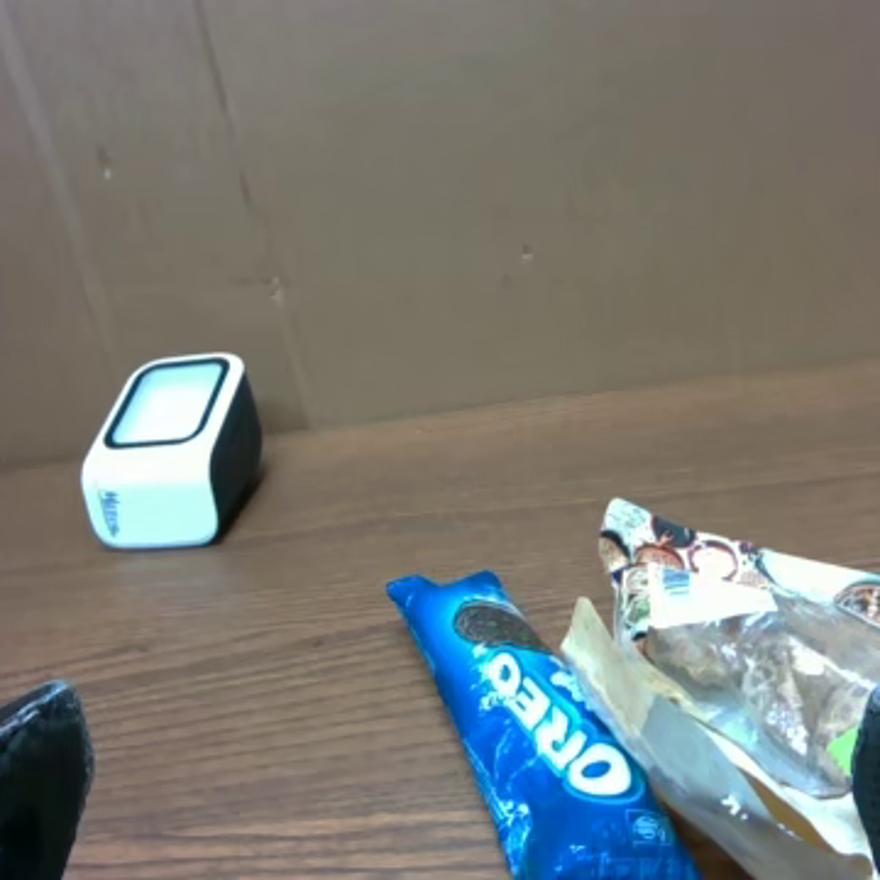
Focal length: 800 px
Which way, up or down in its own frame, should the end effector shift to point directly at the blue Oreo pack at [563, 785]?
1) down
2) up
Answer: 1
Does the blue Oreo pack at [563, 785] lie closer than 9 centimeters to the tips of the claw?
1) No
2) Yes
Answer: 1
